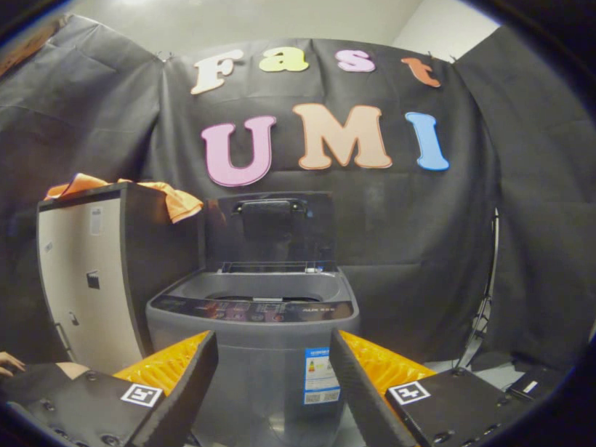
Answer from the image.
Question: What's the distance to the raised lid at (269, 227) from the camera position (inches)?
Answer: 23.7

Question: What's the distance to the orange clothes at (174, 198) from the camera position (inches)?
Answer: 19.2

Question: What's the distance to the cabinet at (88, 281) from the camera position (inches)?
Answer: 13.1

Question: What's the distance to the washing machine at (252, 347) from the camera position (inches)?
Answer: 11.7

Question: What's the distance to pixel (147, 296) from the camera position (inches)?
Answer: 14.7

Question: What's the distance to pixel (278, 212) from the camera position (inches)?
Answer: 23.5

